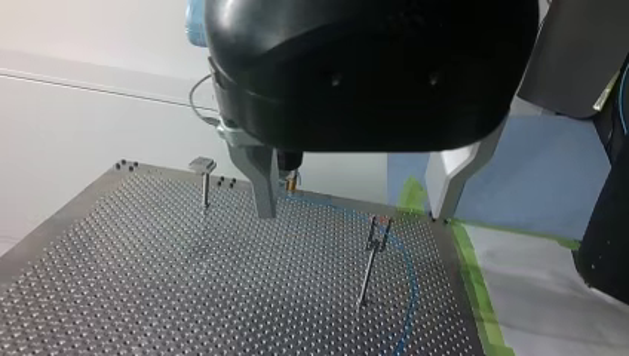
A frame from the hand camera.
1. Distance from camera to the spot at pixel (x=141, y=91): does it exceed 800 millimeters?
yes
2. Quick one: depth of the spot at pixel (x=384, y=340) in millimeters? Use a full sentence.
The distance between the lens and the spot at pixel (x=384, y=340) is 696 millimeters.
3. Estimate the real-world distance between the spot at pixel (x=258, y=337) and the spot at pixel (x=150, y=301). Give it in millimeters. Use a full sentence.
The vector from the spot at pixel (x=258, y=337) to the spot at pixel (x=150, y=301) has a length of 177 millimeters.
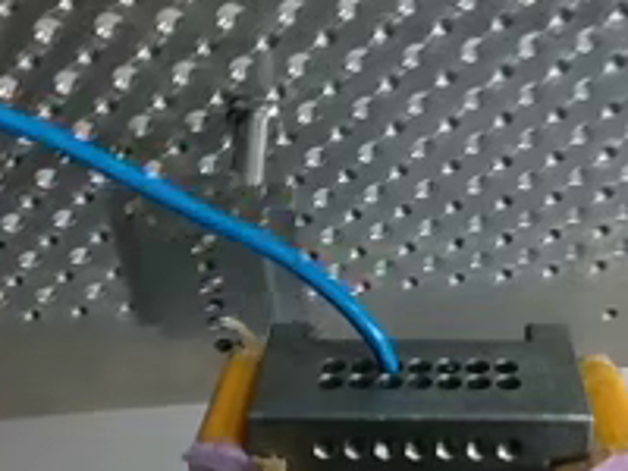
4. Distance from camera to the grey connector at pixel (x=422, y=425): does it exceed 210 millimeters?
no
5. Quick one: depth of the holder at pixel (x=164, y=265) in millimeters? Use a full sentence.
The distance between the lens and the holder at pixel (x=164, y=265) is 385 millimeters.
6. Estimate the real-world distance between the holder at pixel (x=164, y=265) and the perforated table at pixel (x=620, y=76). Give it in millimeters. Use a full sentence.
The vector from the holder at pixel (x=164, y=265) to the perforated table at pixel (x=620, y=76) has a length of 189 millimeters.
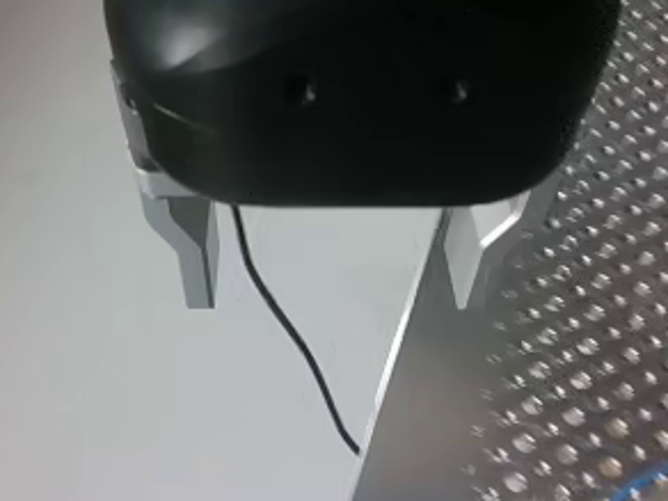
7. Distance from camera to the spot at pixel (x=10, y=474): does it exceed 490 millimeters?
yes
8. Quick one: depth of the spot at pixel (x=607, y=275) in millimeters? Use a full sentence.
The distance between the lens and the spot at pixel (x=607, y=275) is 391 millimeters.
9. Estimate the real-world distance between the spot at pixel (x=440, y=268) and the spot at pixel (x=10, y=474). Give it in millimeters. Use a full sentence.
The vector from the spot at pixel (x=440, y=268) to the spot at pixel (x=10, y=474) has a length of 917 millimeters.
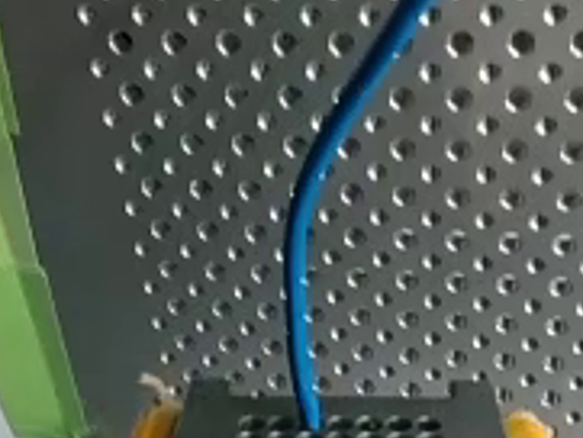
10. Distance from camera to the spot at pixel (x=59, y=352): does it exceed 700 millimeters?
no
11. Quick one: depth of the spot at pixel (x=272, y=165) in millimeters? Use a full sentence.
The distance between the lens and the spot at pixel (x=272, y=165) is 372 millimeters.
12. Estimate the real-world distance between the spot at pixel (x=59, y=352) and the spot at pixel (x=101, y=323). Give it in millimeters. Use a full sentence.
The vector from the spot at pixel (x=59, y=352) to the spot at pixel (x=101, y=323) has a length of 31 millimeters.
